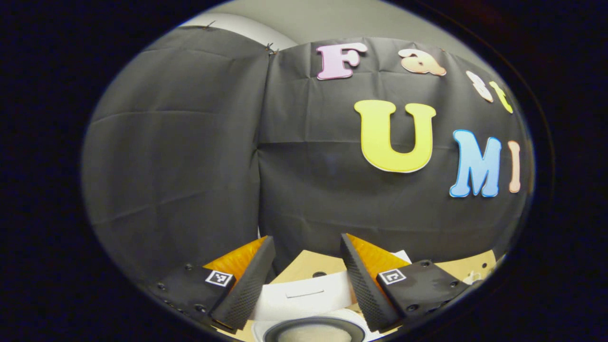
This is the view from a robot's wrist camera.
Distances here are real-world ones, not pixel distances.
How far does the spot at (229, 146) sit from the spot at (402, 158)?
The distance is about 29.9 inches.
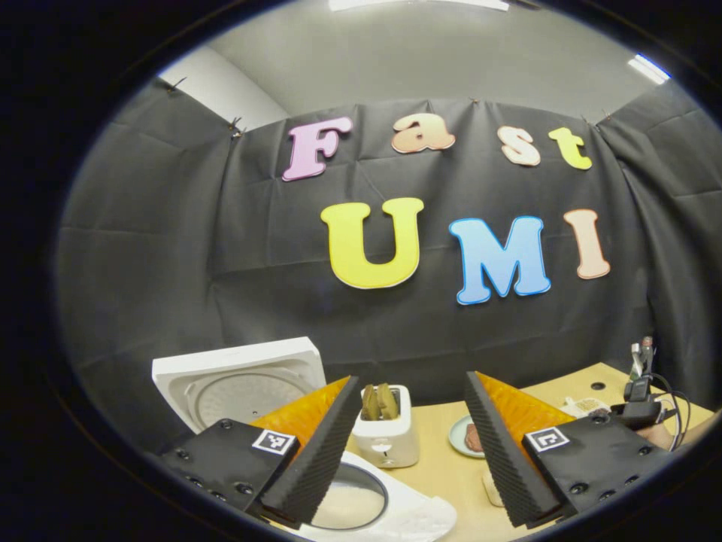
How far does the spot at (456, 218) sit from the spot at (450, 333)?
The distance is about 18.0 inches.
